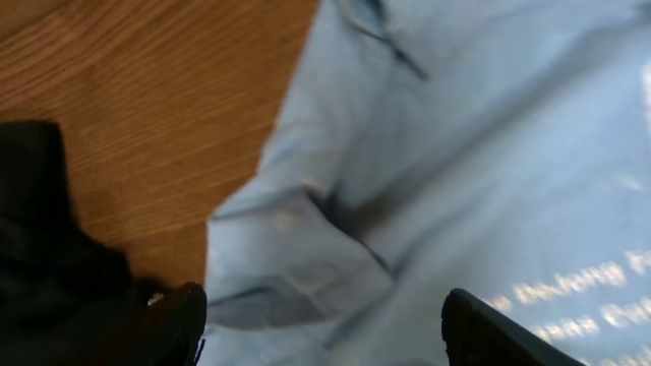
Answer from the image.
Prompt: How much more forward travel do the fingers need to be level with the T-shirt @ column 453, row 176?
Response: 3.1 in

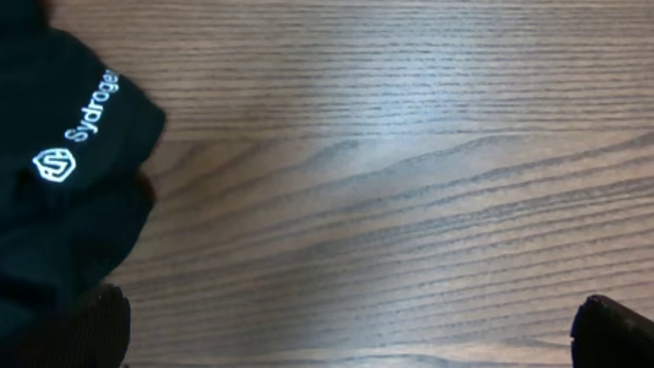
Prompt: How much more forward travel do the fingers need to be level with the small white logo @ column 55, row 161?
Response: 4.6 in

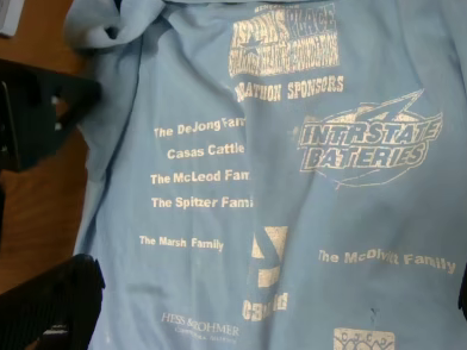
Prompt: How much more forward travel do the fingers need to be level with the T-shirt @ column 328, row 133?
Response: 7.1 in

